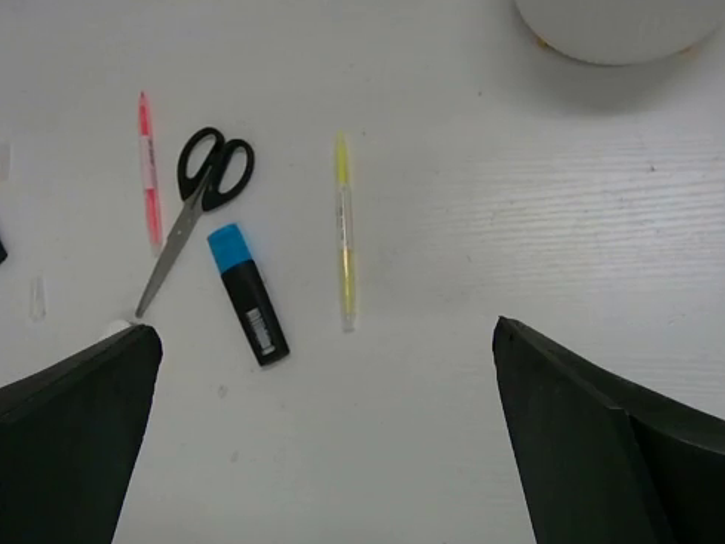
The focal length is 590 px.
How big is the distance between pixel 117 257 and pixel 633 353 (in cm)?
37.7

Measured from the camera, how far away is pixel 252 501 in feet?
1.290

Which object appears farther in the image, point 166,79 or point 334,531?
point 166,79

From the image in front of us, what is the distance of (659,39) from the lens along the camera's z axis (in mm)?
341

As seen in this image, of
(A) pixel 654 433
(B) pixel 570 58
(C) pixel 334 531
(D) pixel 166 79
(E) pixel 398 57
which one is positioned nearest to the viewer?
(A) pixel 654 433

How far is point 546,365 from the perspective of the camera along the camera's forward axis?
0.111 metres

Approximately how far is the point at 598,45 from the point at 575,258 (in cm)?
13.2

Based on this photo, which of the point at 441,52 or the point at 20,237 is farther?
the point at 20,237

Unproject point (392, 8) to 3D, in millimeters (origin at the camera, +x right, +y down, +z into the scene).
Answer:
(23, -203, 444)

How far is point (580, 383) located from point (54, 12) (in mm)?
604

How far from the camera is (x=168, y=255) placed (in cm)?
44.5

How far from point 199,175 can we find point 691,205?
0.342 meters

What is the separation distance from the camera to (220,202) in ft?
1.445

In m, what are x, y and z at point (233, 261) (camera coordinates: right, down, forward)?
(-0.092, -0.008, 0.415)

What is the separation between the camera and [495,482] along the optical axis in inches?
14.14

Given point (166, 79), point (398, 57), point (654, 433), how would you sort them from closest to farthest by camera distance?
1. point (654, 433)
2. point (398, 57)
3. point (166, 79)

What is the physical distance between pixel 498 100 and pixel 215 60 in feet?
0.764

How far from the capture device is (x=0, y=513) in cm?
8.1

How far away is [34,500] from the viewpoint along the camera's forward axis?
0.294ft

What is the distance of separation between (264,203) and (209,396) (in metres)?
0.146

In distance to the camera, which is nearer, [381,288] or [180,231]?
[381,288]

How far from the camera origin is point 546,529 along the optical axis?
0.374 feet

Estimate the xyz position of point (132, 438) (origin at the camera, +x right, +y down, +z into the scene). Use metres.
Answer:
(-0.051, 0.037, 0.129)
